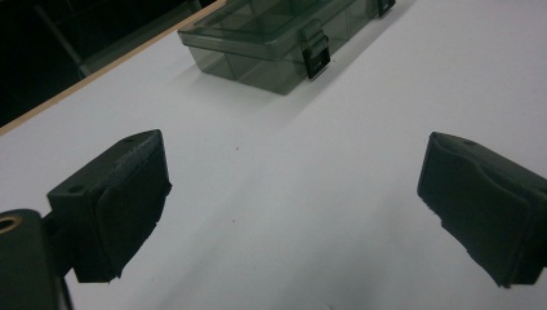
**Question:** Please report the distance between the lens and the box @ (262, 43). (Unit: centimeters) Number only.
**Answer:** 20.2

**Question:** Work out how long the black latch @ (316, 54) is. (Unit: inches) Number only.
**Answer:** 1.6

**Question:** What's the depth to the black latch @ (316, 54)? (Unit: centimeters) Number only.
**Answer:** 22.1

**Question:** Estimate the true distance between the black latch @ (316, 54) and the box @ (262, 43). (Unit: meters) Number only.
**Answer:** 0.046

